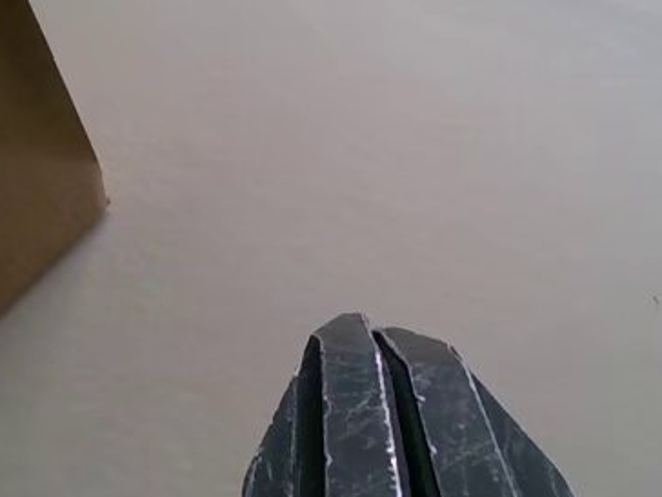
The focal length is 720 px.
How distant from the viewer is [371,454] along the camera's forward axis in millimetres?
65

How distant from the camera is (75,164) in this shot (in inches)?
6.90

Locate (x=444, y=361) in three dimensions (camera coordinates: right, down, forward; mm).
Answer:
(12, 12, 78)

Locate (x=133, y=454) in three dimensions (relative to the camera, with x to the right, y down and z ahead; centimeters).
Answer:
(-4.0, 4.1, 14.3)

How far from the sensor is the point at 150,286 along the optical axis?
0.563 feet

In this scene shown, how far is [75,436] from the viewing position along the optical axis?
146 millimetres

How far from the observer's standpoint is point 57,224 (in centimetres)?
17.5

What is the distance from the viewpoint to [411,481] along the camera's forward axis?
0.214ft

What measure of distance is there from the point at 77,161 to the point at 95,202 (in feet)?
0.043

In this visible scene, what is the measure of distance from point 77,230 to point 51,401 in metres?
0.047

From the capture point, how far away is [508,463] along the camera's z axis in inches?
2.61

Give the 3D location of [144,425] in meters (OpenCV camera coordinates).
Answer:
(-0.039, 0.037, 0.148)

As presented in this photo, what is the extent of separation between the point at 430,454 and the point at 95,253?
0.433ft

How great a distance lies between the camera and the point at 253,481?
0.066 m

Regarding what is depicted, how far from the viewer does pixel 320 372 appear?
7.6 centimetres
